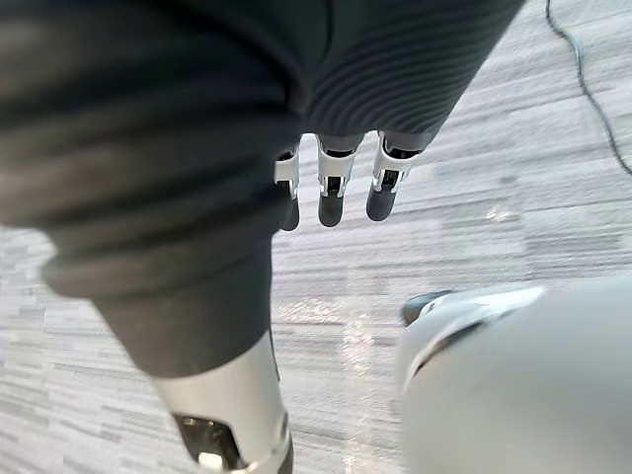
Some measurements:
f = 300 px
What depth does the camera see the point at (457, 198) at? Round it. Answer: Approximately 21 inches.
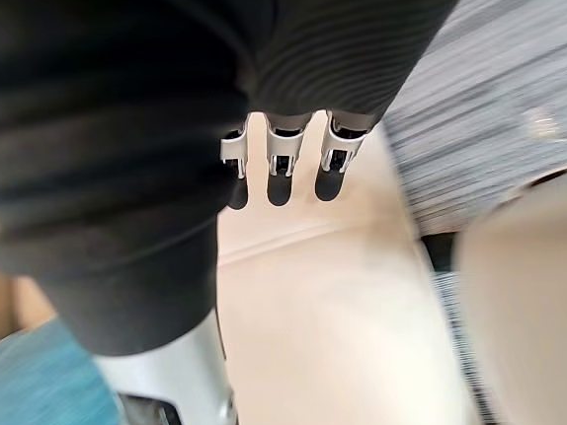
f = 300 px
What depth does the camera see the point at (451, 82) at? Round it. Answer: Approximately 22 inches.
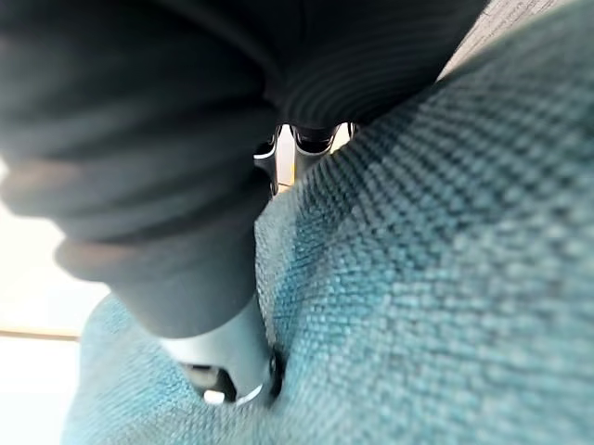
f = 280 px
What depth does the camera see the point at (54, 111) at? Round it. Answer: Approximately 2 inches.
